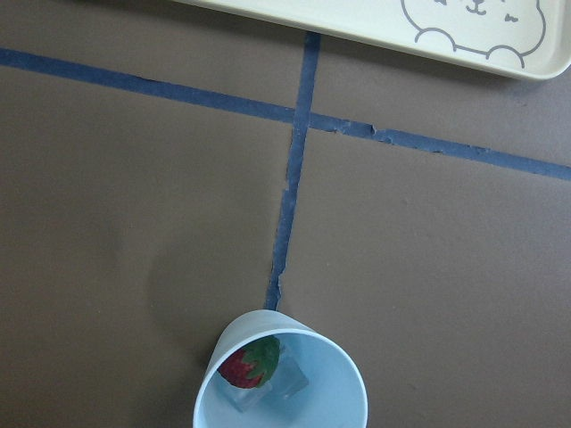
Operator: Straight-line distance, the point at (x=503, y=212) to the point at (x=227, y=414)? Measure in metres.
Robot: 0.225 metres
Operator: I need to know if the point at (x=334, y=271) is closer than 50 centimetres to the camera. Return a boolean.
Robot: true
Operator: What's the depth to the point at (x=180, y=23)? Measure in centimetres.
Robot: 25.0 centimetres
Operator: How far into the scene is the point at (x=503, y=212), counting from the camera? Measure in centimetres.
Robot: 29.1 centimetres
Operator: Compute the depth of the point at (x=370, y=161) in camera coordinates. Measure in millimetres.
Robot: 273 millimetres
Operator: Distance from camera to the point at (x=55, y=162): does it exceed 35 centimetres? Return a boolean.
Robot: false
